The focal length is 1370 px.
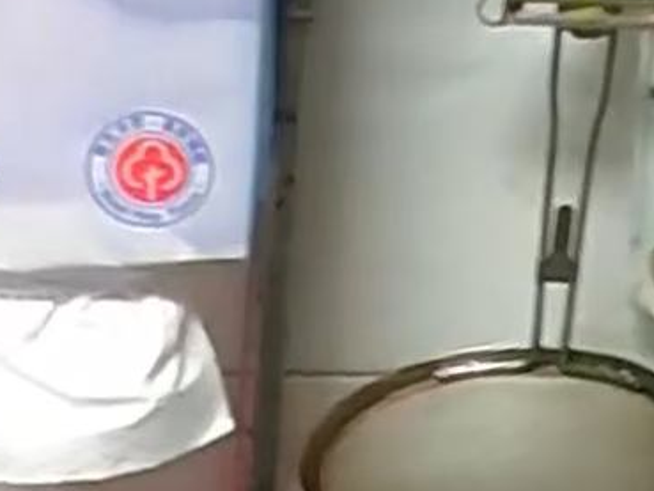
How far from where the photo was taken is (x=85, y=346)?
0.479m

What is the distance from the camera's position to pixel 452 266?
58.7 centimetres

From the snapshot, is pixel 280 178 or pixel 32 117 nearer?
pixel 32 117

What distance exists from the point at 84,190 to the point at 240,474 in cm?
21.0

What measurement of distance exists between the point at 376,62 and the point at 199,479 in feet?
0.683

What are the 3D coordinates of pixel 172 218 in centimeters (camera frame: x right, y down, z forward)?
(-5.0, -0.9, 46.0)

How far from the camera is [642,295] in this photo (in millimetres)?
589

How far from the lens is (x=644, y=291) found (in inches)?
23.17

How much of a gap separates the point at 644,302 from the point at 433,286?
92 mm

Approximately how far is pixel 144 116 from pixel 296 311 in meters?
0.192

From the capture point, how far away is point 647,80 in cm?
53.8

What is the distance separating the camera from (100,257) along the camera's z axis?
18.42 inches

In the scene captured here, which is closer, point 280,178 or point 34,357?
point 34,357

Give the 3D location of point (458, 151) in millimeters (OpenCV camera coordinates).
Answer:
(55, -39, 573)

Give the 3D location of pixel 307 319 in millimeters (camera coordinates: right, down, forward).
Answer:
(-8, 33, 619)

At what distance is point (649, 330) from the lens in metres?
0.611

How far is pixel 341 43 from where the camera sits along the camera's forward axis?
535mm

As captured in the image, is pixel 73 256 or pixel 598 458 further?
pixel 598 458

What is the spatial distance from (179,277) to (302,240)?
13.0 centimetres

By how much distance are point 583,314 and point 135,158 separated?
9.93 inches

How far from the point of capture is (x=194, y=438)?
494mm
